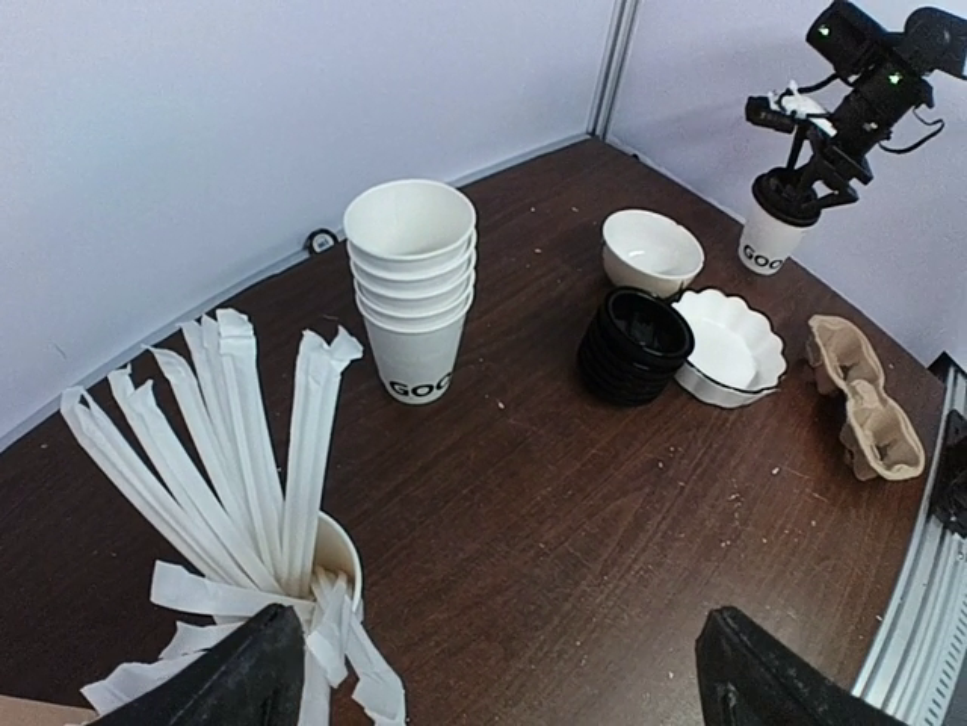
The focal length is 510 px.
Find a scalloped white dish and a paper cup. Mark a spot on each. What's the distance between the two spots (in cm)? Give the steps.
Scalloped white dish: at (733, 369), depth ≈ 49.7 cm
Paper cup: at (408, 223), depth ≈ 35.2 cm
Gap across the image ≈ 32.9 cm
Depth gap = 49.7 − 35.2 = 14.5 cm
Straight-line distance = √(gap across the image² + depth gap²) = √(32.9² + 14.5²) = 36.0 cm
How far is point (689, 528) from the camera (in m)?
0.394
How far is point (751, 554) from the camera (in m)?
0.384
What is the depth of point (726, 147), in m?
0.702
